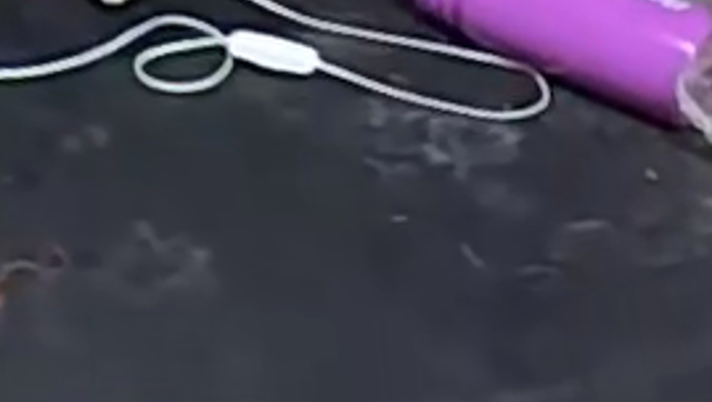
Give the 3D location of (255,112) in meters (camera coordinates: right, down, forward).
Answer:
(-0.063, -0.056, 1.015)

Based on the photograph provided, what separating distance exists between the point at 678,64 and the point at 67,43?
39.2 cm

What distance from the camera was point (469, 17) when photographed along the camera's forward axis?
1.089m

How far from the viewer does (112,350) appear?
0.824 m

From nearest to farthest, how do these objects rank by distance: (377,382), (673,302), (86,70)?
(377,382) → (673,302) → (86,70)

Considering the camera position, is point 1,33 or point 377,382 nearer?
point 377,382

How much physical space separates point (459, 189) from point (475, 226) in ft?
0.150

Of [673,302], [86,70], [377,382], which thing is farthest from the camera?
[86,70]

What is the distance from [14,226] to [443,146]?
0.266 m

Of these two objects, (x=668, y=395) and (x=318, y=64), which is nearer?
(x=668, y=395)

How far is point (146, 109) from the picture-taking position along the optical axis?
1012 mm

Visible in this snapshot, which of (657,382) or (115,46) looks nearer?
(657,382)

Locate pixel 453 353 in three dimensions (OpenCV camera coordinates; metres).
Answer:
(0.051, 0.080, 0.826)

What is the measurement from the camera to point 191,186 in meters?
0.936

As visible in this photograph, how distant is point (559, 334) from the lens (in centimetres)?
85.4

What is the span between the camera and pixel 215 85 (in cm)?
103.4

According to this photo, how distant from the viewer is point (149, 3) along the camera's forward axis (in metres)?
1.061

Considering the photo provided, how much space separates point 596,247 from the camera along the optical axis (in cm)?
92.9

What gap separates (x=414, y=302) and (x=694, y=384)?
15.8 cm

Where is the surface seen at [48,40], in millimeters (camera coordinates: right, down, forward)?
(-193, -102, 1035)

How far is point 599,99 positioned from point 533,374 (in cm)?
27.9

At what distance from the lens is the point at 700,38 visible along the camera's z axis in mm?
993

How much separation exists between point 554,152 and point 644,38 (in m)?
0.103
